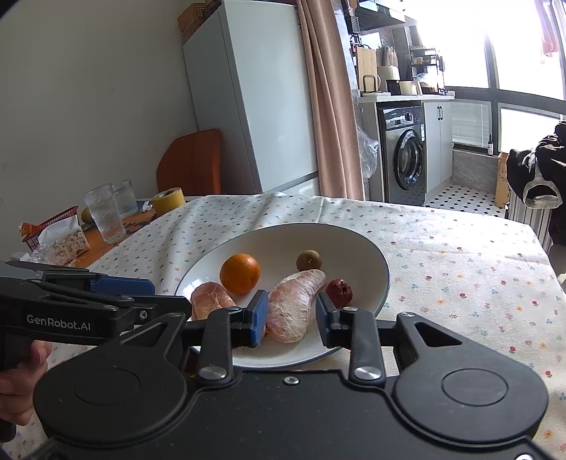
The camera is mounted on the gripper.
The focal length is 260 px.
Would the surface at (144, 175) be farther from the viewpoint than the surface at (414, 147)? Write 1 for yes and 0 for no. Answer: 0
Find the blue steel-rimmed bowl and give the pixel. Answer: No blue steel-rimmed bowl in view
